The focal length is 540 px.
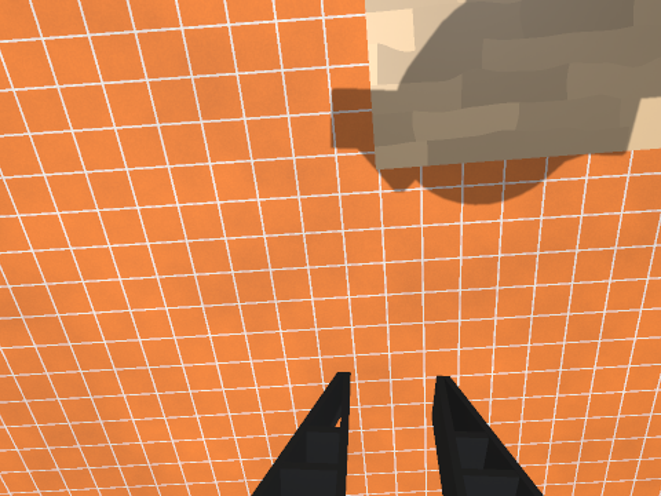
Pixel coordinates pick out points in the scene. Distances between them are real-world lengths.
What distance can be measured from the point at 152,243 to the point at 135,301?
3.3cm

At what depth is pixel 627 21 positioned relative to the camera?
0.189m

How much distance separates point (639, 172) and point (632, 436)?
0.154 meters

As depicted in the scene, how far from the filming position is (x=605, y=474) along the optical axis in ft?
0.981

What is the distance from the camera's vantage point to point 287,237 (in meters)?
0.236

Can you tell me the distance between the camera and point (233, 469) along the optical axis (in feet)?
1.004

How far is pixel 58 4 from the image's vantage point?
0.196 m

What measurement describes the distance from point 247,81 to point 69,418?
20.3 centimetres

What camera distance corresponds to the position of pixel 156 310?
0.843 ft

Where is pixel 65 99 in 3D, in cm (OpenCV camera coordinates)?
(-10.1, -5.6, 21.2)

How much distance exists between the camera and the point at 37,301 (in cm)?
25.7

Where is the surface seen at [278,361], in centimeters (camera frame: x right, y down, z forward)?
(-2.5, 5.6, 26.9)

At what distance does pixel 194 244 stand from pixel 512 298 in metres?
0.145

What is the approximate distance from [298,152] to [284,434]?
15.7 cm

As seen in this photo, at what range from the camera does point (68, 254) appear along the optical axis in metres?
0.244

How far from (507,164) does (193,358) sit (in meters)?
0.173

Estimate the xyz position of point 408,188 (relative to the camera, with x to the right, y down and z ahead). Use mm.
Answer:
(32, -25, 223)

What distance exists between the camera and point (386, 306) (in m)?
0.251
